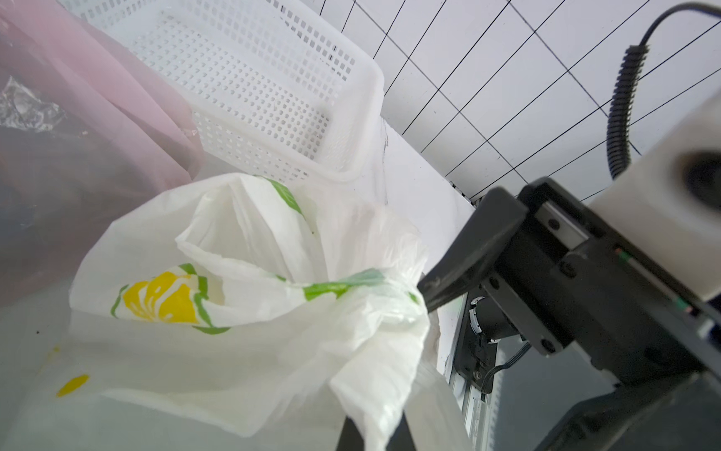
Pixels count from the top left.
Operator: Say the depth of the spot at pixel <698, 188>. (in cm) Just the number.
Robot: 8.1
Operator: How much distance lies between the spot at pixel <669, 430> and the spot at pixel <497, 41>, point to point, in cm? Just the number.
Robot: 53.7
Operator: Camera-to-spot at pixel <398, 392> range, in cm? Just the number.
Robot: 7.2
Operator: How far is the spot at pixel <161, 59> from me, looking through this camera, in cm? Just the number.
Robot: 37.0
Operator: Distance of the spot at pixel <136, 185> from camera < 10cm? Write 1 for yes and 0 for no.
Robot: 0
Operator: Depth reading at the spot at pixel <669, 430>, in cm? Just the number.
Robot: 8.7
